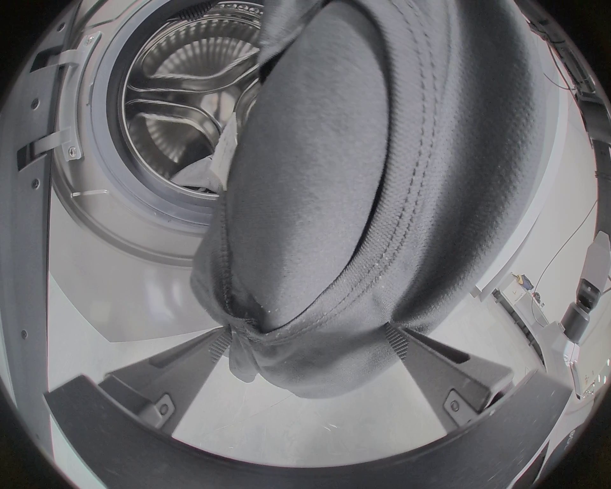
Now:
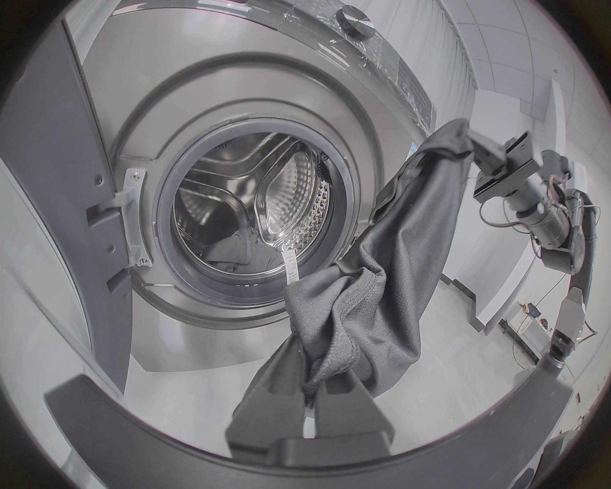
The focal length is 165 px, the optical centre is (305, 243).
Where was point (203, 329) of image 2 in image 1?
[156, 270]
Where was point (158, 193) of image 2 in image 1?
moved
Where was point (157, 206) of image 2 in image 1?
moved
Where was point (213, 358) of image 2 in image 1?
[183, 319]
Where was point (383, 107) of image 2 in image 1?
out of view
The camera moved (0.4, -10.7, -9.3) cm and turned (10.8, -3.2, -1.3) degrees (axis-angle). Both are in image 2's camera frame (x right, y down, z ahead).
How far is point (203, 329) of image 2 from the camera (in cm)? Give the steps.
In image 1: (156, 270)
Lens distortion: too large to triangulate
Depth ~ 28.1 cm
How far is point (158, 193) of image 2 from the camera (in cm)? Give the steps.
In image 1: it moved, so can't triangulate
Depth ~ 14.6 cm
